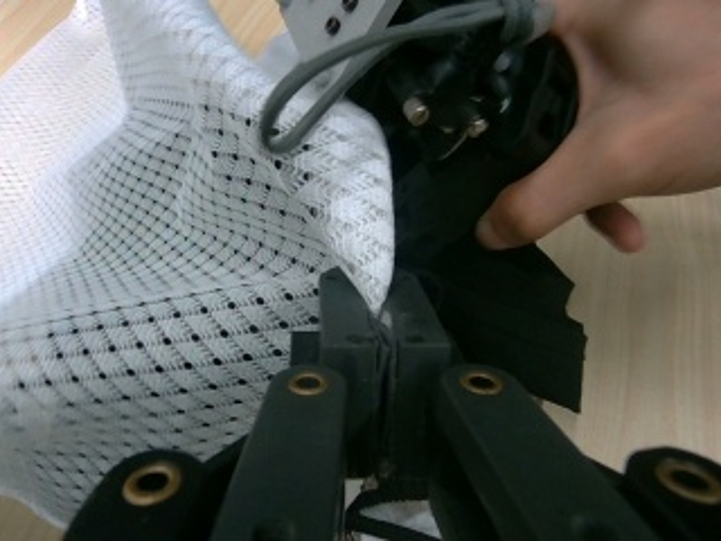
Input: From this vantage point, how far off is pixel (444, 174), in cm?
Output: Approximately 15.7 cm
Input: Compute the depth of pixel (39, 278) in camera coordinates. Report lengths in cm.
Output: Approximately 25.2 cm
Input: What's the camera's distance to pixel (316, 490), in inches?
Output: Approximately 2.0 in
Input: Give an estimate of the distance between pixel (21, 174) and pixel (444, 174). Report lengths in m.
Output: Approximately 0.281 m
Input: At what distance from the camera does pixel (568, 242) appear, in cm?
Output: Approximately 27.1 cm
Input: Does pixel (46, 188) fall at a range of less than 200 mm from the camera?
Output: No
